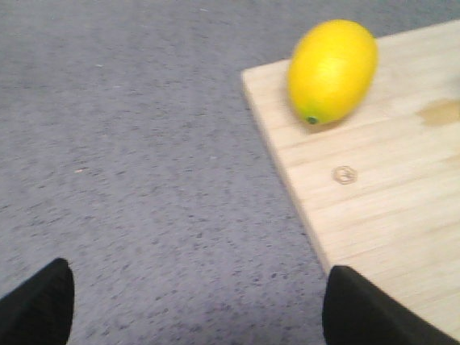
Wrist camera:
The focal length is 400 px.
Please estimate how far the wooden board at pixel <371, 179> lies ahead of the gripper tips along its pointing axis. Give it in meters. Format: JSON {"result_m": 0.174}
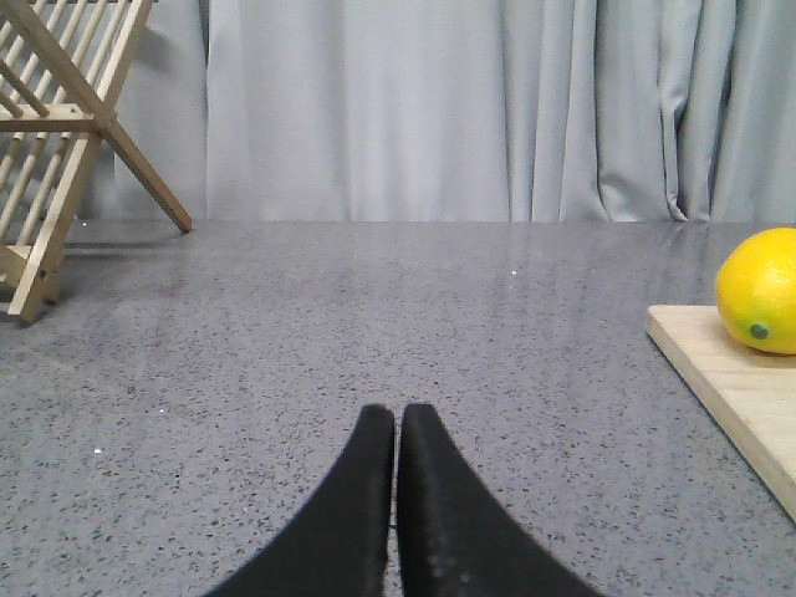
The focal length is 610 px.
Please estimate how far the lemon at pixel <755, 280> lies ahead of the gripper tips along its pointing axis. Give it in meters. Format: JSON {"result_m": 0.204}
